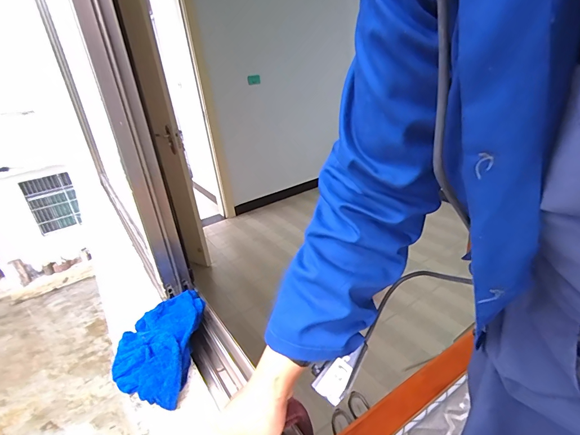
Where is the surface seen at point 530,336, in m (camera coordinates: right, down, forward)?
(0.248, 0.123, 0.363)

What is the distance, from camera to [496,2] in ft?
0.504

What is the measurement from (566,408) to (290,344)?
283 millimetres

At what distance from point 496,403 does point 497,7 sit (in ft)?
1.527

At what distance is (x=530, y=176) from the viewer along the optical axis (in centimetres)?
18.4

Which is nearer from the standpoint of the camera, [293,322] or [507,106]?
[507,106]

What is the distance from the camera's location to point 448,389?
1.028 m

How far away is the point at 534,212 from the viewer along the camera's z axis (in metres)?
0.195

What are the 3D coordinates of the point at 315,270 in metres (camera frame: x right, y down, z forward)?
(0.024, 0.050, 0.333)

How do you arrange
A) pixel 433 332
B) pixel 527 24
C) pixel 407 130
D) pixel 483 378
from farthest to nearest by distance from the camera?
pixel 433 332, pixel 483 378, pixel 407 130, pixel 527 24

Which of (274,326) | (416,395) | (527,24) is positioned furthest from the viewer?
(416,395)

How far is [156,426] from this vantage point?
47.5 centimetres

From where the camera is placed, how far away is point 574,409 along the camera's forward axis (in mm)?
344

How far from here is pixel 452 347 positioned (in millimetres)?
1104

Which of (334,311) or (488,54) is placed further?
(334,311)

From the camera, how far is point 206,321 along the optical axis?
634 millimetres

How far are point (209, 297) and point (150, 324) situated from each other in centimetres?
175.0

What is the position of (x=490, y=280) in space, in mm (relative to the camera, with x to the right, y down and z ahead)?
(144, 45, 253)

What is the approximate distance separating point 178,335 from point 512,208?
1.611 feet

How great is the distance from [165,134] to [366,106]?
2.108 metres

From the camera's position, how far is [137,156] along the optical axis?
1.961ft

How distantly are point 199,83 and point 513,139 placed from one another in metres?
2.783

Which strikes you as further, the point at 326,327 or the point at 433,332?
the point at 433,332
